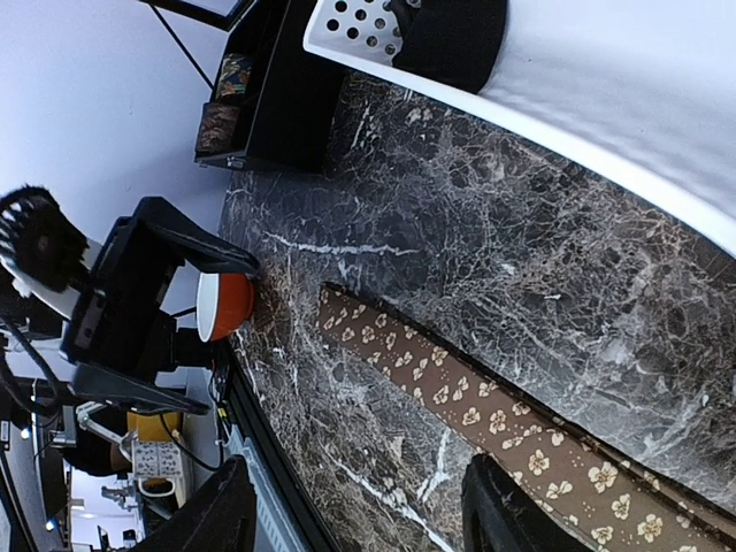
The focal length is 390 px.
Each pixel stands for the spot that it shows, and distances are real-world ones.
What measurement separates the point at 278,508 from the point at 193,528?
0.367 meters

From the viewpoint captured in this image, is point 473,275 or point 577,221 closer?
point 577,221

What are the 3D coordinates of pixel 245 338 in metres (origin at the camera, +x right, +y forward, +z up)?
(-0.146, 0.497, -0.081)

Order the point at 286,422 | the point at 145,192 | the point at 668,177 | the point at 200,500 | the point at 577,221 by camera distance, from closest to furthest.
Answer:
the point at 200,500
the point at 668,177
the point at 577,221
the point at 286,422
the point at 145,192

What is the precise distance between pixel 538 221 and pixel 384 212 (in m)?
0.126

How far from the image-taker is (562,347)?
15.6 centimetres

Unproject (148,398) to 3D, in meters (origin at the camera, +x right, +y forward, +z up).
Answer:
(-0.104, 0.172, -0.061)

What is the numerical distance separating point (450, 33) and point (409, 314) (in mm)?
171

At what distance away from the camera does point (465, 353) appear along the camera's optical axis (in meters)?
0.202

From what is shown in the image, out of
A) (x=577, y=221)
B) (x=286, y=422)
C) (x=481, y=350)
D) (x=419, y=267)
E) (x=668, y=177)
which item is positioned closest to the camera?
(x=668, y=177)

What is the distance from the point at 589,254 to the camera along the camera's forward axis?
14.9 centimetres

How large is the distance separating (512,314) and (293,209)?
28.7cm

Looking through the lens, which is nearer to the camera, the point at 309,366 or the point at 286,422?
the point at 309,366

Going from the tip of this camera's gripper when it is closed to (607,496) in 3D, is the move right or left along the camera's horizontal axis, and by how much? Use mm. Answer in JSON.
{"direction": "right", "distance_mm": 100}

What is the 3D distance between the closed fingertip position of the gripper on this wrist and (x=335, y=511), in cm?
23.7

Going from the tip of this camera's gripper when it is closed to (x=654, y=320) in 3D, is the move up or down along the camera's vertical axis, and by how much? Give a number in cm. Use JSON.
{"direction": "up", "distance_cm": 3.5}

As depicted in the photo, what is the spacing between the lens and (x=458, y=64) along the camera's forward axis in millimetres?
193

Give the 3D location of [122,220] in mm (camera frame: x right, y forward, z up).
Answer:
(-147, 215, 35)

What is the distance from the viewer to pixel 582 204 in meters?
0.154

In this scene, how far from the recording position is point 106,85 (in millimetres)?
547

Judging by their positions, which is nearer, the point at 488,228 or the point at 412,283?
the point at 488,228

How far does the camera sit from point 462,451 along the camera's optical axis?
193mm

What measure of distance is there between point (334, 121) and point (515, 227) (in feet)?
0.784

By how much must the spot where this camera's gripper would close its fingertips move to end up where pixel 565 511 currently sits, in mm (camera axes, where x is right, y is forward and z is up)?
(90, 40, -50)

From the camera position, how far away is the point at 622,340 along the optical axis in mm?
132

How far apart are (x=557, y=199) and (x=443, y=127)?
0.323ft

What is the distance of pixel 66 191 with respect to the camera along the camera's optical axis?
1.877 feet
